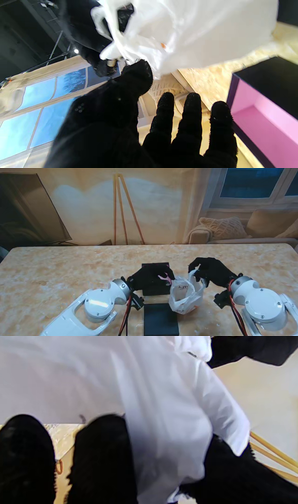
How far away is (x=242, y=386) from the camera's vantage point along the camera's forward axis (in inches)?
23.57

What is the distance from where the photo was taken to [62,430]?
1.467ft

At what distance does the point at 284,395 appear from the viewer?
57.0 centimetres

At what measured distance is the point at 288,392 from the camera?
1.879 ft
